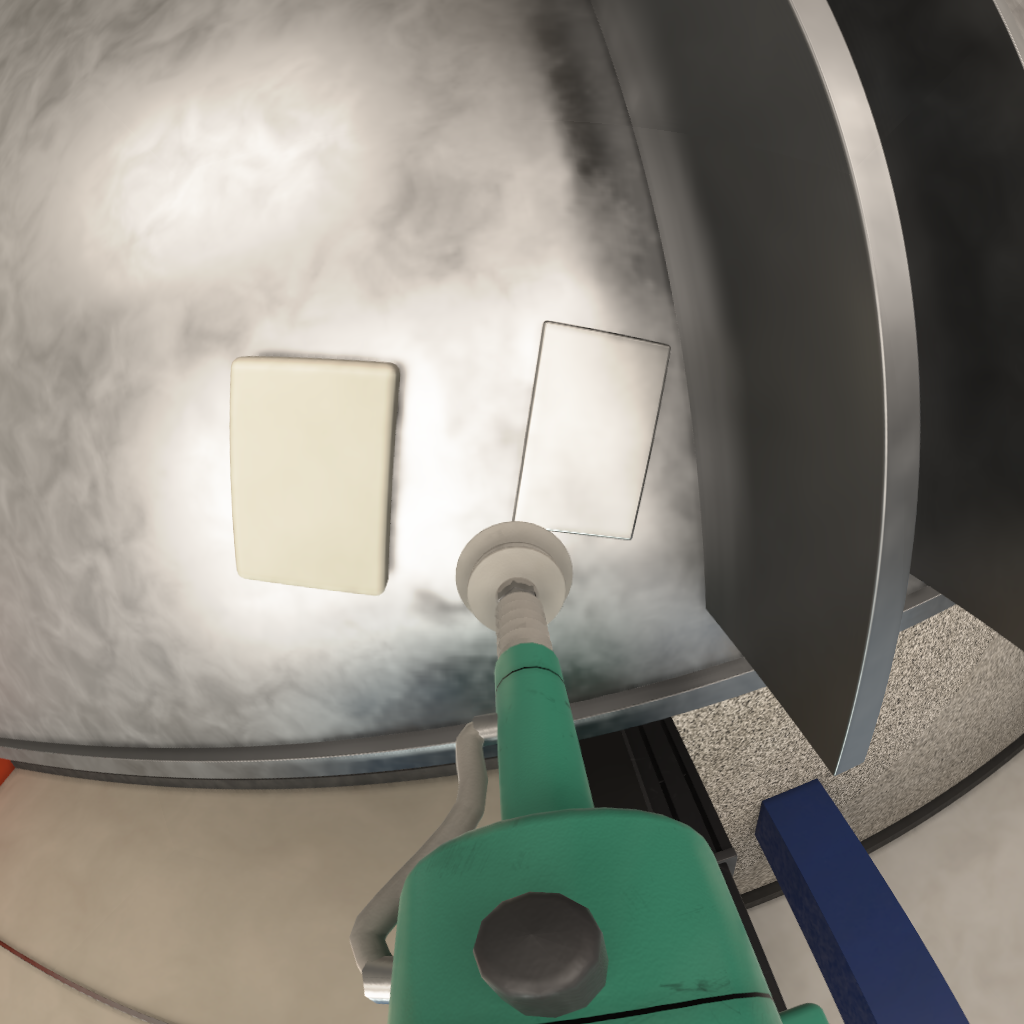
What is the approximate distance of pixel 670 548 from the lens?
412mm

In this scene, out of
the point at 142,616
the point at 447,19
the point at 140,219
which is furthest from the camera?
the point at 142,616

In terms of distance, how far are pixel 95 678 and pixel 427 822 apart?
1115 mm

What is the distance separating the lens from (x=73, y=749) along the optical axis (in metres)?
0.453

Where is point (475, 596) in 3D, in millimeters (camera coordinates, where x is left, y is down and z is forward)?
(13, 30, 174)

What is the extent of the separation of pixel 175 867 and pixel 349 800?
0.683 metres

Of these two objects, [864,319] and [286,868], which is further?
[286,868]

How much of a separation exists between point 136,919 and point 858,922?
2441 millimetres

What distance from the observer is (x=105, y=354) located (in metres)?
0.325

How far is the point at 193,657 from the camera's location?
422mm

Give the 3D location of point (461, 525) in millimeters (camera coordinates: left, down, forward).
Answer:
(40, 11, 395)

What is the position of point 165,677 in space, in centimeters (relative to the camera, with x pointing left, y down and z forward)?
(37.5, 17.9, 43.0)

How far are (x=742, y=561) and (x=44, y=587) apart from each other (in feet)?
2.315

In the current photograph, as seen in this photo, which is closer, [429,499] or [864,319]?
[864,319]

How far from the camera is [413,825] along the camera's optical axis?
49.08 inches

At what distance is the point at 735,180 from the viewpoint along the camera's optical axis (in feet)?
0.678

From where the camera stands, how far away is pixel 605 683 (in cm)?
45.3

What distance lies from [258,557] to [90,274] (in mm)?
314

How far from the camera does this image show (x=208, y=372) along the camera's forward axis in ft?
1.121

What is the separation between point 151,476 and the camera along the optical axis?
0.364 metres

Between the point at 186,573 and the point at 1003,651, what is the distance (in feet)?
10.950

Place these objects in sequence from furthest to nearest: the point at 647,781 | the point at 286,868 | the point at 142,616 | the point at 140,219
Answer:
1. the point at 286,868
2. the point at 647,781
3. the point at 142,616
4. the point at 140,219

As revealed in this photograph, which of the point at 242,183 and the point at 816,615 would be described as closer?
the point at 816,615
